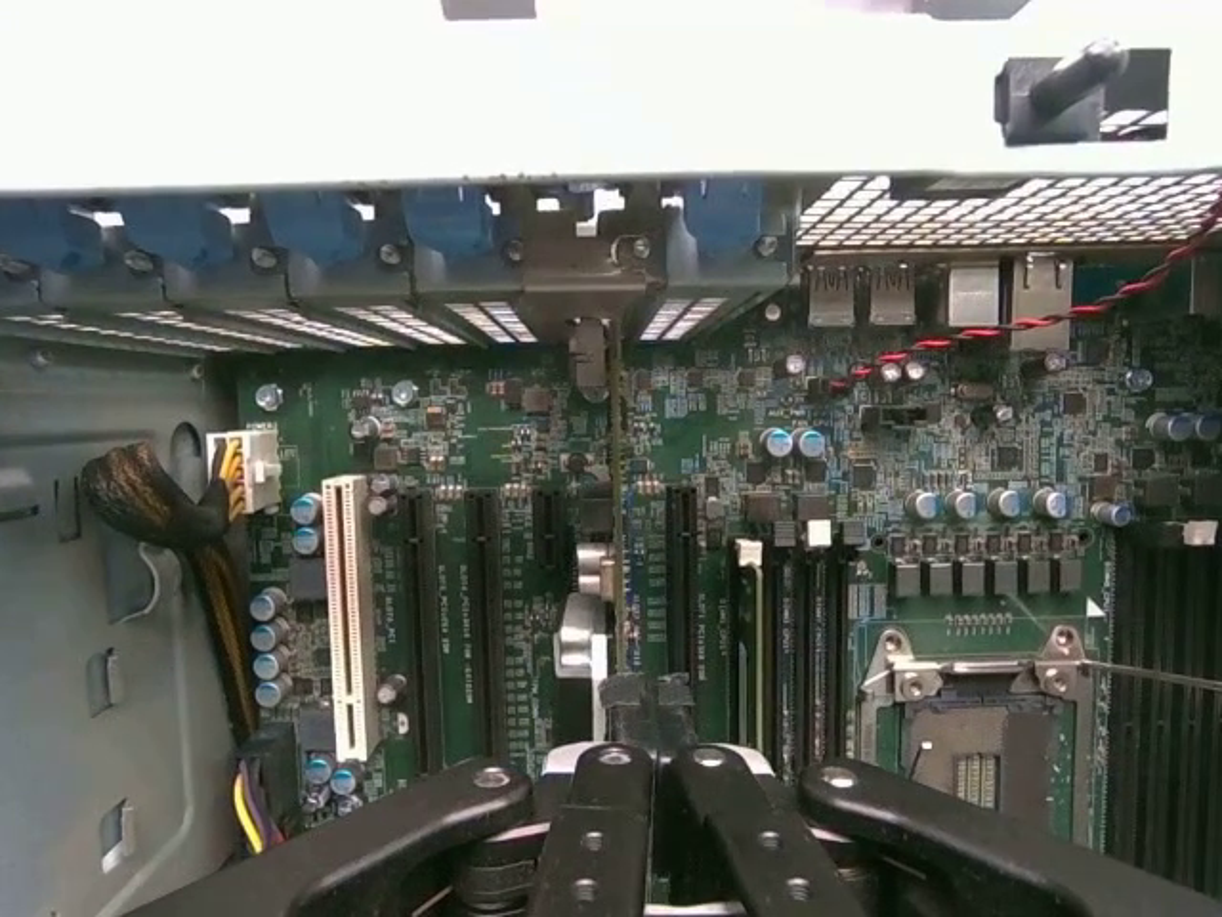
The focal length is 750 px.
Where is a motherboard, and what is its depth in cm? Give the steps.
Position in the image: (867, 558)
Opposite edges: (250, 578), (1115, 564)
Size in the image = sqrt((1115 - 250)^2 + (578 - 564)^2) = 865 px
Real size: about 27.5 cm
Depth = focal length * real size / size in the image = 750 * 27.5 / 865 = 23.8 cm
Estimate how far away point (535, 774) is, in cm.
23.9
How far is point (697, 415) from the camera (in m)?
0.23
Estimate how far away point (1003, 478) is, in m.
0.24
